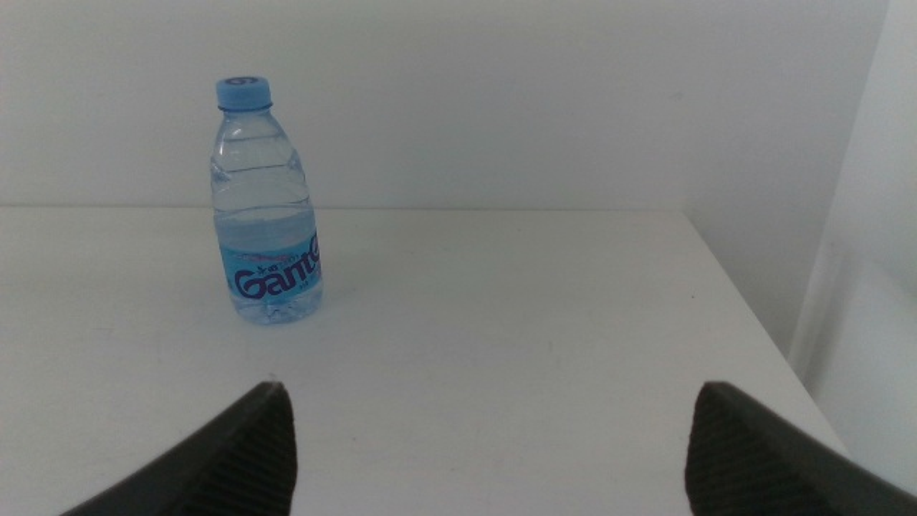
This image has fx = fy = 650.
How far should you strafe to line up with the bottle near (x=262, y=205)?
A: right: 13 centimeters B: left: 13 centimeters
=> B
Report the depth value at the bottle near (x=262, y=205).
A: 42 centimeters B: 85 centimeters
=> A
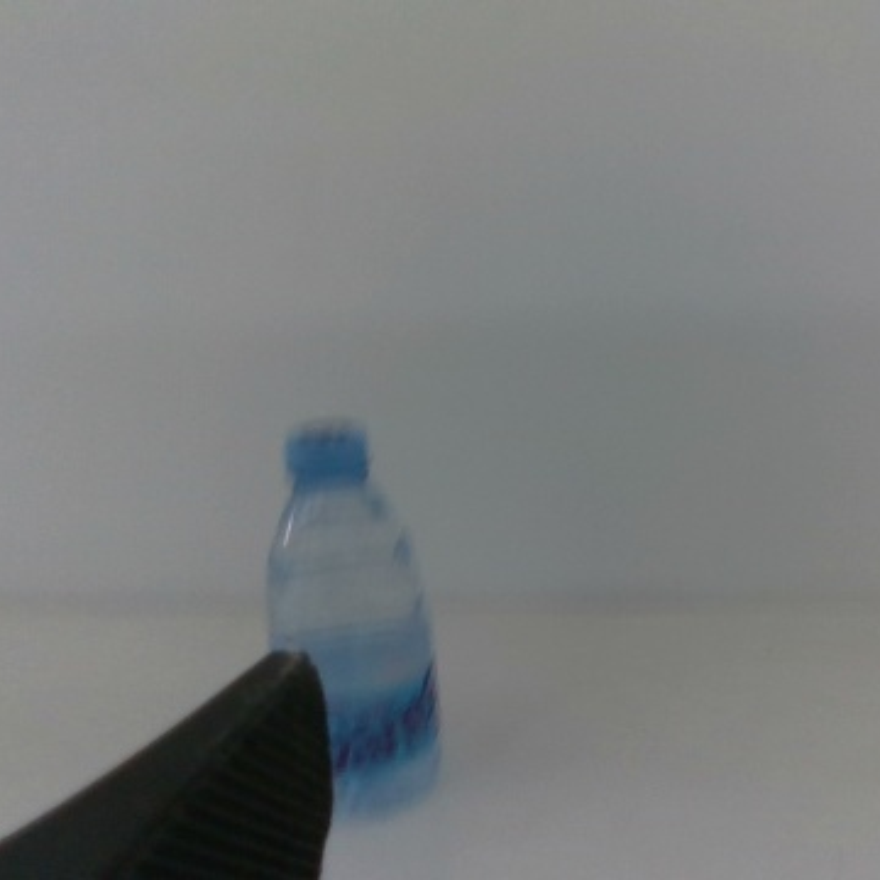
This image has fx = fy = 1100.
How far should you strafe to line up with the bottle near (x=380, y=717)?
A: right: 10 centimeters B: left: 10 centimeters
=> B
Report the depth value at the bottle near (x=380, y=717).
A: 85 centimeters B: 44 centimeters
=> B
